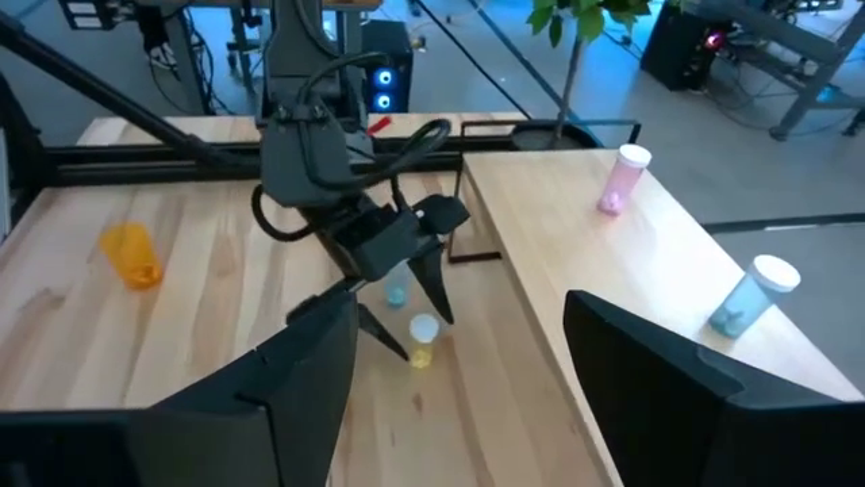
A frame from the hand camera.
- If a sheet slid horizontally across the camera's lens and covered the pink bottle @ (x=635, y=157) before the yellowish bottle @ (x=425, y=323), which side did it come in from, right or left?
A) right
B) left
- A) right
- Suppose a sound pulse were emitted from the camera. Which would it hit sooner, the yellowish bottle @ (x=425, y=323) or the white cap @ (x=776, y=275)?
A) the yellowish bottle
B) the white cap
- B) the white cap
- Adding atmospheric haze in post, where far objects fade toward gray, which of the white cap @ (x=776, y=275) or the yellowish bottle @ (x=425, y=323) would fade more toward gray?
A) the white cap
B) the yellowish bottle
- B) the yellowish bottle
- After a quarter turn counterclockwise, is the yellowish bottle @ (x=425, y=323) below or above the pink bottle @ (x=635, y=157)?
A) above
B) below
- B) below
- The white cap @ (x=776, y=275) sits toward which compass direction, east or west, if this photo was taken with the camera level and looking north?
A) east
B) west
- A) east
